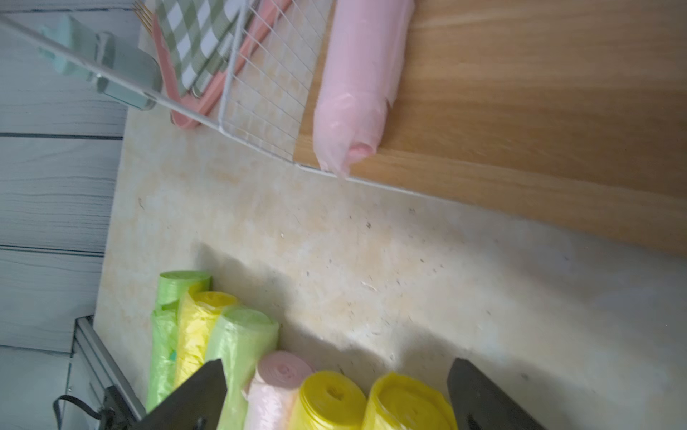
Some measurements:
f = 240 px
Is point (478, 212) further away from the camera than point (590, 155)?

yes

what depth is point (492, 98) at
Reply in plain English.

Close to 5.4 in.

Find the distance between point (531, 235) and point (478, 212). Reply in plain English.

Roughly 1.1 in in a straight line.

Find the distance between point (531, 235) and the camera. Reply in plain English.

Approximately 5.2 in.

